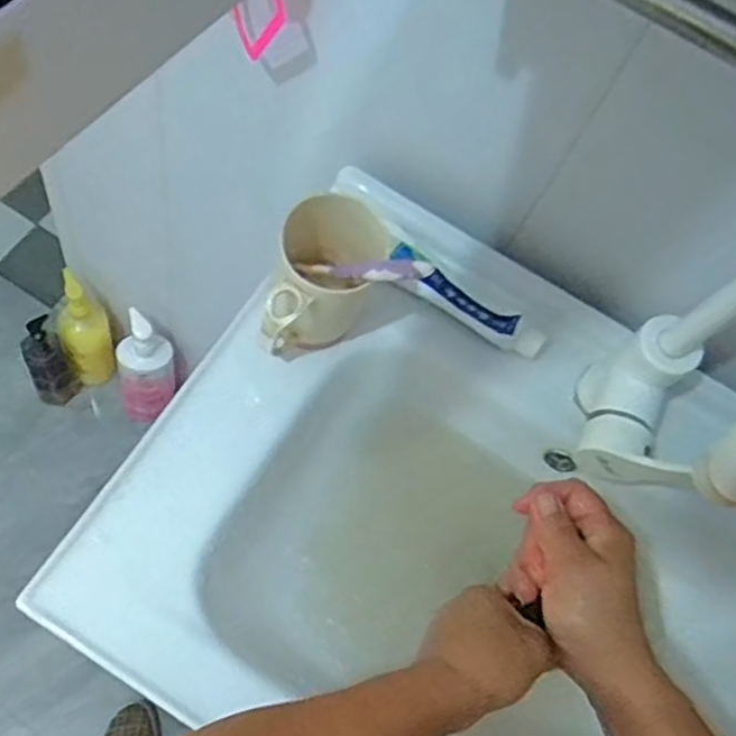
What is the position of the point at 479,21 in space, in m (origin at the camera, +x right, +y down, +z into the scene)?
(0.076, -0.246, 0.607)

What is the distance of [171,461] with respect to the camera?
58.1cm

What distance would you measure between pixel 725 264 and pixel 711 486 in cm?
36.3

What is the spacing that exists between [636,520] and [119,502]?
0.44m

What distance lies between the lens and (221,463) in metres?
0.60

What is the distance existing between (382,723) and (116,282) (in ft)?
3.30

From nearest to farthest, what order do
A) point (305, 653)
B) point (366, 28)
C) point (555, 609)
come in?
point (555, 609) < point (305, 653) < point (366, 28)

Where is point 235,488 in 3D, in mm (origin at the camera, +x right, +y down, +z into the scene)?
(-107, 97, 595)

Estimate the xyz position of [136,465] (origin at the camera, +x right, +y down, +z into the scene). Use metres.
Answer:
(-0.181, 0.076, 0.573)

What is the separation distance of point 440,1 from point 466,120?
0.308 feet

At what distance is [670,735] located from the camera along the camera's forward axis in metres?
0.41

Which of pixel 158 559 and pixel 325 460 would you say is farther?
pixel 325 460

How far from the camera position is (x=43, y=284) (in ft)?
4.95

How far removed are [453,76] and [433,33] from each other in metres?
0.04

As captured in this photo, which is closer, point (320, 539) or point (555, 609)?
point (555, 609)

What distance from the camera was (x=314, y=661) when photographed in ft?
1.97

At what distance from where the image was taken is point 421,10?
0.63 m

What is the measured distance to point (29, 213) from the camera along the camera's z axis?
1.51 m

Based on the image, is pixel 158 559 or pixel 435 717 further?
pixel 158 559

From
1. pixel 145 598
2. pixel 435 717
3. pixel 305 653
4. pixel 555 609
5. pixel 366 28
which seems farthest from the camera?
pixel 366 28

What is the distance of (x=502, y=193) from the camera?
0.70 meters

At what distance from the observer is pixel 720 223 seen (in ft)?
2.18

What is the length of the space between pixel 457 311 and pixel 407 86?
190 millimetres
